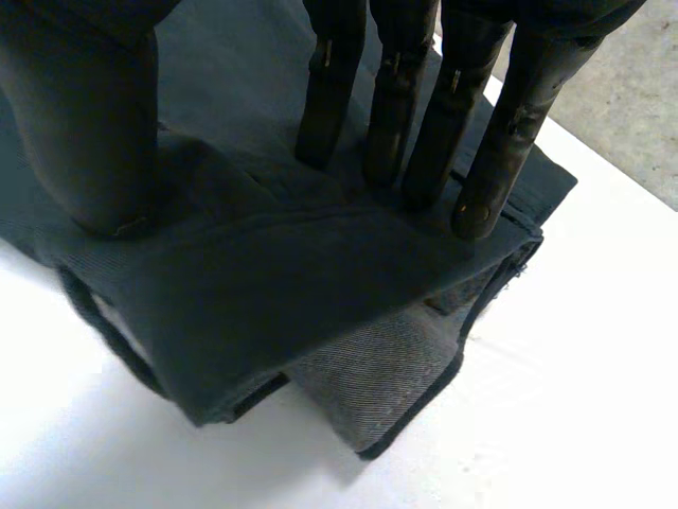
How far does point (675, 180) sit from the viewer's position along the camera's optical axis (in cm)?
52.3

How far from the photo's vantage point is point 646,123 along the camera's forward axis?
529 mm

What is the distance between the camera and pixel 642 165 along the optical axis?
1.778 ft

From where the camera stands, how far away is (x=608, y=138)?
1.838 feet

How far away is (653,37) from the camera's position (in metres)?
0.505

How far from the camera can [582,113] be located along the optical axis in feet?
1.886

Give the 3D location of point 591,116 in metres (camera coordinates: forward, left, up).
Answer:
(0.567, -0.352, 0.185)

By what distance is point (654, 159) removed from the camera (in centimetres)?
53.3

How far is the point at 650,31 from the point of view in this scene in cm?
50.5

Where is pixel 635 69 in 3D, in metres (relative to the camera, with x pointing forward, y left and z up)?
(0.524, -0.380, 0.230)

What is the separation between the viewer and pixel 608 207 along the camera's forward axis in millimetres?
394
